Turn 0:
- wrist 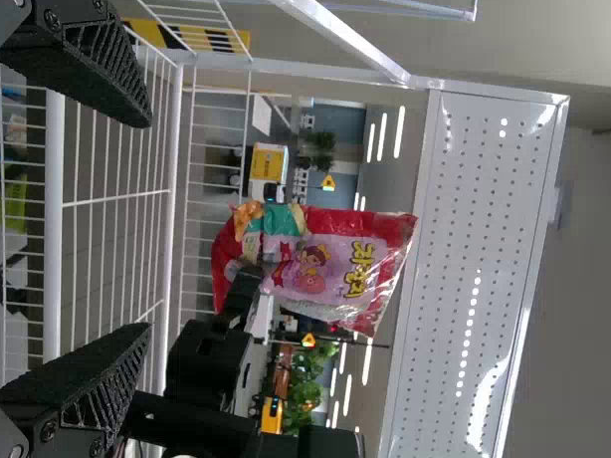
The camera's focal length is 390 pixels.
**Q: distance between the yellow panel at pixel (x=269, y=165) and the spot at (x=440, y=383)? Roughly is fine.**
434 cm

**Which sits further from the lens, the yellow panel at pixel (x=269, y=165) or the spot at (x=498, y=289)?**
The yellow panel at pixel (x=269, y=165)

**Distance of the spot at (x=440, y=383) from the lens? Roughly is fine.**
59 cm

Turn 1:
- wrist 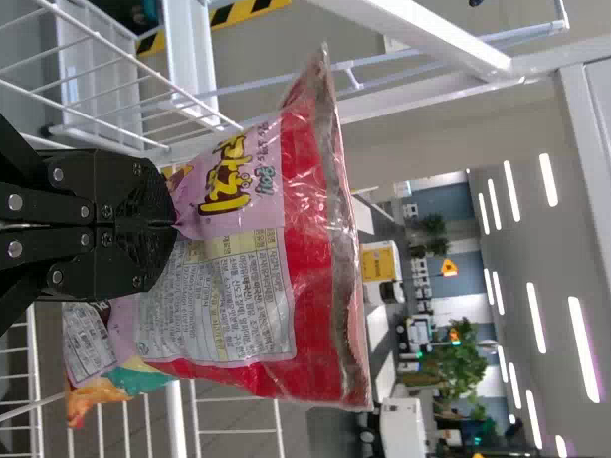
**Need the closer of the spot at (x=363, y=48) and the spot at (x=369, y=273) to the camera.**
The spot at (x=363, y=48)

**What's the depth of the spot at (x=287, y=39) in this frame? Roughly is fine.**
147 cm

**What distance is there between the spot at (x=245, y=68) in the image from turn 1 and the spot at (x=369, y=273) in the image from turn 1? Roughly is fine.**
336 cm

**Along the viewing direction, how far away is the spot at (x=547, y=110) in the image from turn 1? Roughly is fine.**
122 cm

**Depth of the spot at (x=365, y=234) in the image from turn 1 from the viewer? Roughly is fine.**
668 cm

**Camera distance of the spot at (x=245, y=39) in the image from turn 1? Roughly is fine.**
153 cm

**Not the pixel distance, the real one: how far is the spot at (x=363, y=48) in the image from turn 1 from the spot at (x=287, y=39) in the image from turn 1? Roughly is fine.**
30 cm

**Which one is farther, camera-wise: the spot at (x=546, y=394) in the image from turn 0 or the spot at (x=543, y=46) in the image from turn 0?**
The spot at (x=546, y=394) in the image from turn 0

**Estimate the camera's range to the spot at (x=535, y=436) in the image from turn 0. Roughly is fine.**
250 cm

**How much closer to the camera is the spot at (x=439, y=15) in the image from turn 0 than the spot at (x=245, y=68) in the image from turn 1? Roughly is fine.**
27 cm

